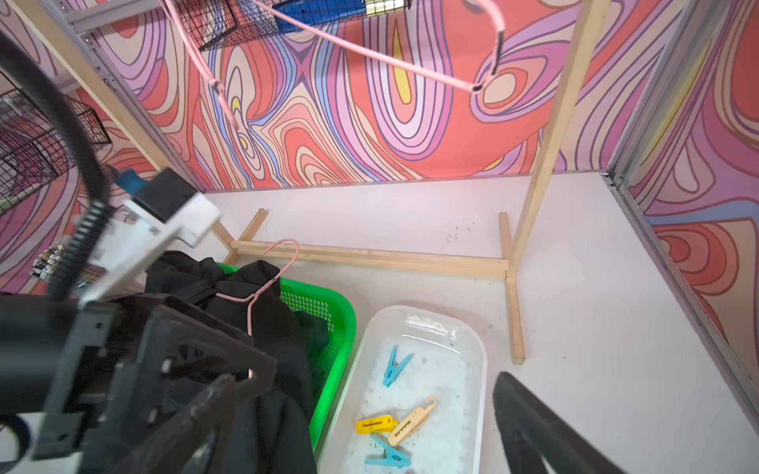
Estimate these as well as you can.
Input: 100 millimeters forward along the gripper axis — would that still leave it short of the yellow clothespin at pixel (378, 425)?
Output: yes
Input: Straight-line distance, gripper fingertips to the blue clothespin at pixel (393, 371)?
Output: 339 millimeters
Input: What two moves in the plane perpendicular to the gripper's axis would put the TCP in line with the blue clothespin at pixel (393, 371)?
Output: right: 39 millimeters; down: 261 millimeters
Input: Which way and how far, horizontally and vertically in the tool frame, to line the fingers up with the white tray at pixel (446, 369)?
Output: right: 117 millimeters; down: 254 millimeters
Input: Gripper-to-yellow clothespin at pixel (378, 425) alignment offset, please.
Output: right: 13 millimeters; down: 280 millimeters
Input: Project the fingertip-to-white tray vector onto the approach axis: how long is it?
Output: 209 millimeters
